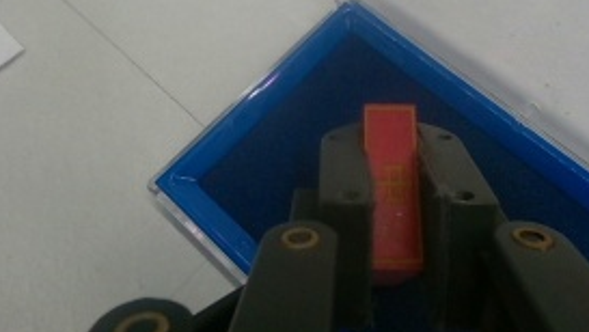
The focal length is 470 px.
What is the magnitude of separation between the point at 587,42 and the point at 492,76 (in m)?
0.037

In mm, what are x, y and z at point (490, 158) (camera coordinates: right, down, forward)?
(56, -2, 129)

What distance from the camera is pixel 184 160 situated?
0.136m

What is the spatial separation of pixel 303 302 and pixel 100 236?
110 mm

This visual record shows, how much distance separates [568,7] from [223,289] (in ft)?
0.497

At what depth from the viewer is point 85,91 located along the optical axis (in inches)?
6.58

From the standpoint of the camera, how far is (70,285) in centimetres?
14.7

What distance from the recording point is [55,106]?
0.167 metres

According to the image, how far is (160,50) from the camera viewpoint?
169mm

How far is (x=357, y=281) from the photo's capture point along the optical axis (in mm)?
79

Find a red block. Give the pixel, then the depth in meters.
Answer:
(391, 188), 0.092 meters

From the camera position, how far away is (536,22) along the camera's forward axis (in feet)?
0.511

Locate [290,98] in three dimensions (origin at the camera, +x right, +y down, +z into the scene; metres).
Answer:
(-0.001, -0.020, 0.141)

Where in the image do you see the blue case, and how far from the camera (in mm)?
[244, 156], 136 mm

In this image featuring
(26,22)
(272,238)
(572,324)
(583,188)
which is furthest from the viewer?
(26,22)

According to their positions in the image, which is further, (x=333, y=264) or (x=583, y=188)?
(x=583, y=188)

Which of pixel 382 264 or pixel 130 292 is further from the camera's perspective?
pixel 130 292

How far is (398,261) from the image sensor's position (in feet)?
0.287

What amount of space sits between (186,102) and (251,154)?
0.128 feet
